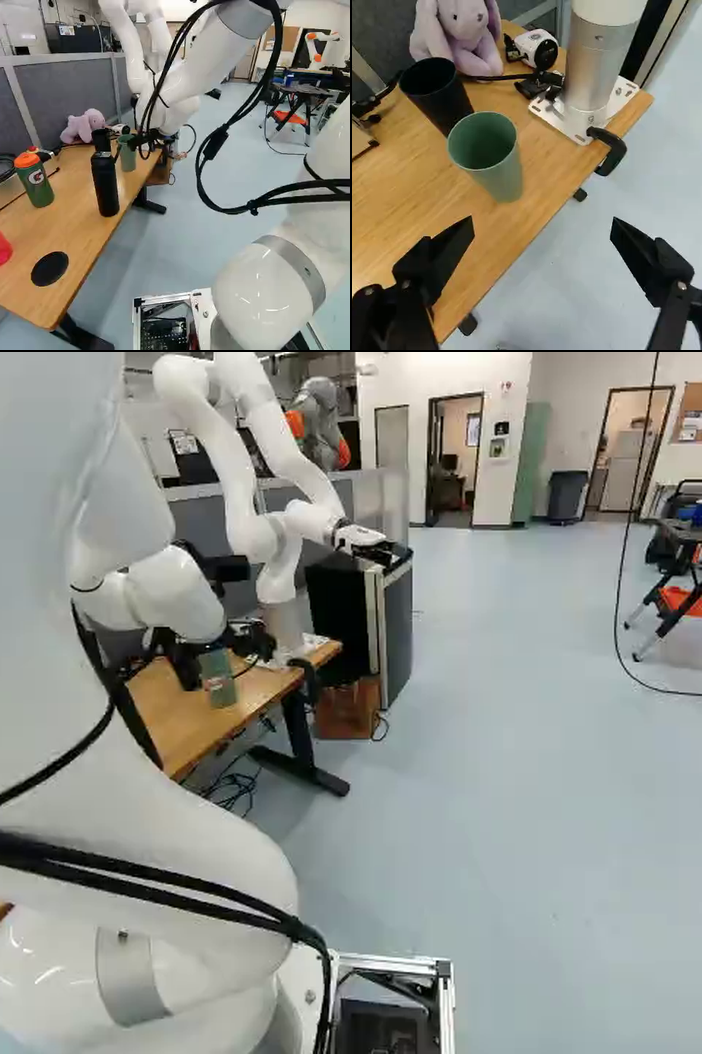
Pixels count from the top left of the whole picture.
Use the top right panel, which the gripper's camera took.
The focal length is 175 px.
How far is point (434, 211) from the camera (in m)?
0.355
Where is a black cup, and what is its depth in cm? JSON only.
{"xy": [437, 94], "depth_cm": 25.6}
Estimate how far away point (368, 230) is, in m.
0.342
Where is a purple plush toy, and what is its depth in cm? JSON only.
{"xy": [461, 32], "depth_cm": 38.0}
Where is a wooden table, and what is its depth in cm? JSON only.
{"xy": [399, 167], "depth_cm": 39.6}
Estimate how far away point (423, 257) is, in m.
0.120
